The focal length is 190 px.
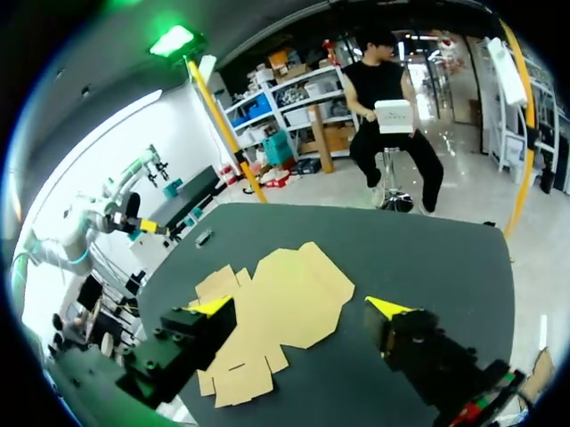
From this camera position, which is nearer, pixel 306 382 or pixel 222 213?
pixel 306 382

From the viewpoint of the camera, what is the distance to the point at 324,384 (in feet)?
0.71

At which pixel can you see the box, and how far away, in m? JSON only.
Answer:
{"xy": [267, 312], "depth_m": 0.362}

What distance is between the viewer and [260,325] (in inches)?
13.48

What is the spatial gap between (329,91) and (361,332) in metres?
2.82

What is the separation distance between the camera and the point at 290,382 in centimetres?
23.6

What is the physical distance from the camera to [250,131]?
288.9 cm

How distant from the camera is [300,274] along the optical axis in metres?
0.41

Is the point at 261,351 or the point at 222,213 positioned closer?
the point at 261,351

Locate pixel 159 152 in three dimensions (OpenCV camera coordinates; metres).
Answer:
(-2.346, -1.294, 2.317)

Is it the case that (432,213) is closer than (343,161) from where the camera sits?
Yes

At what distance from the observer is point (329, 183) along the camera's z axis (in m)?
2.25

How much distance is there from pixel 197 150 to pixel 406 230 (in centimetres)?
359.5

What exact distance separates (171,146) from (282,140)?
1.98 meters

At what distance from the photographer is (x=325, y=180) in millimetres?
2352

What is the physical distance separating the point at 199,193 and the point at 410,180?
208.6 cm

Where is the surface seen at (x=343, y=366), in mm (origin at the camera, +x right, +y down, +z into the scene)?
(72, 219, 233)

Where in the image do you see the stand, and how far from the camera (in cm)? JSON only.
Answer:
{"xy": [206, 237], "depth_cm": 69.6}

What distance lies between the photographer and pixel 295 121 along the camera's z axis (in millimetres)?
2481
